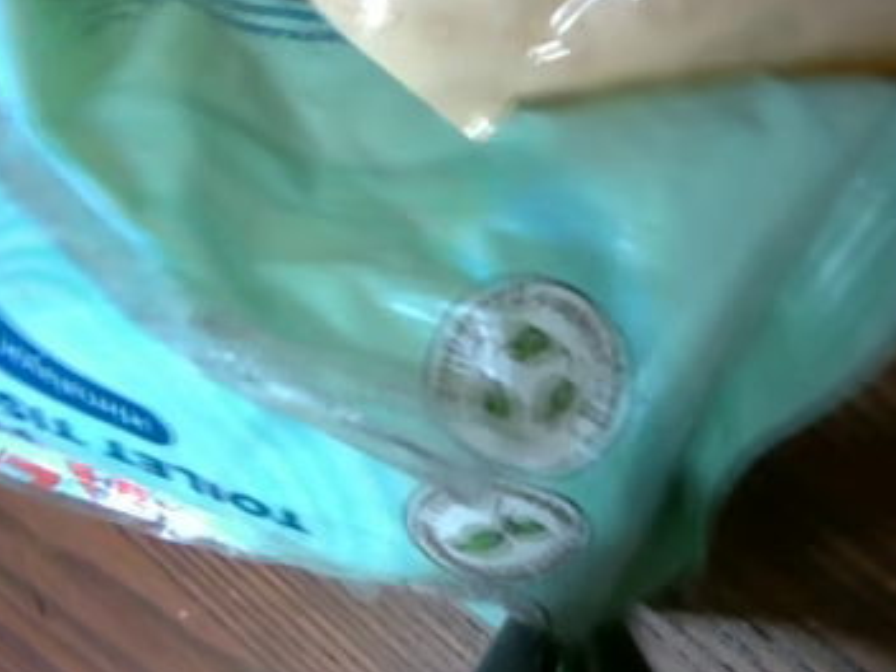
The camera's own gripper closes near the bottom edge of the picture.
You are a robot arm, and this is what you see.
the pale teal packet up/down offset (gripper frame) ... 4.0 cm up
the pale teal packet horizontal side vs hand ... Left
